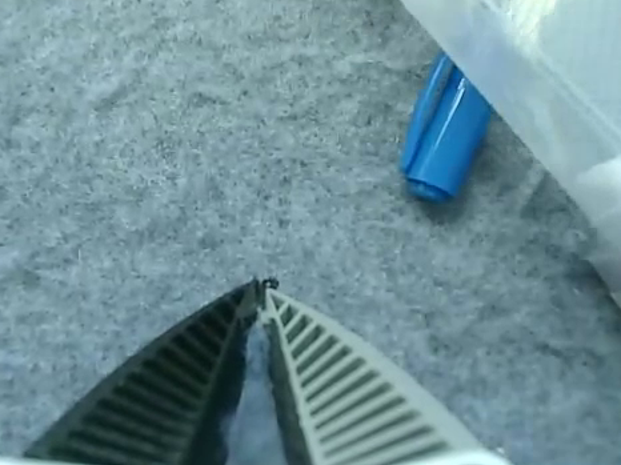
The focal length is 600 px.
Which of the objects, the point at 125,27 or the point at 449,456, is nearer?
the point at 449,456

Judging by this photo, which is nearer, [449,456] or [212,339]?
[449,456]

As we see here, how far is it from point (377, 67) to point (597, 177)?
0.059 metres

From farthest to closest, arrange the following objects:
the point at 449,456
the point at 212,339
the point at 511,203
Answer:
the point at 511,203 > the point at 212,339 > the point at 449,456

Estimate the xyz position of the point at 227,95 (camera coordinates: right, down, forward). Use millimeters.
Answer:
(-20, -34, 146)

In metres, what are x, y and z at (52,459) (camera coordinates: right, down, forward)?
(-0.034, 0.030, 0.080)

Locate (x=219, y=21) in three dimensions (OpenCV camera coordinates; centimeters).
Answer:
(-2.3, -5.2, 14.7)

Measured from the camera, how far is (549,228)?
134mm

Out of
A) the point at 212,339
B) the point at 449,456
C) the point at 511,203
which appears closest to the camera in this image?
the point at 449,456

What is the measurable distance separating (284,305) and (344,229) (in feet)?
0.086

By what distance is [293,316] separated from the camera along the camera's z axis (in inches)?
4.78

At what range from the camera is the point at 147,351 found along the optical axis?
0.347 feet

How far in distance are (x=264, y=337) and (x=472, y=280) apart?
0.048 m

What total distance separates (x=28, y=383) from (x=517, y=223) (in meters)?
0.123

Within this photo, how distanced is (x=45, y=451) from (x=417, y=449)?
0.165ft

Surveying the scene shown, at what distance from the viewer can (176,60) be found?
5.81 inches

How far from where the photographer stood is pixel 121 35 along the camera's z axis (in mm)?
150

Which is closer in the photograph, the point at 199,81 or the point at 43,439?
the point at 43,439

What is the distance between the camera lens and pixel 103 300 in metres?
0.147

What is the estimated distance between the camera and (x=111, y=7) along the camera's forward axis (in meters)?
0.151

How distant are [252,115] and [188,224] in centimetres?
3.1

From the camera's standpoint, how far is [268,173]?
143 mm

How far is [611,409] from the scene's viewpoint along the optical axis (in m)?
0.131
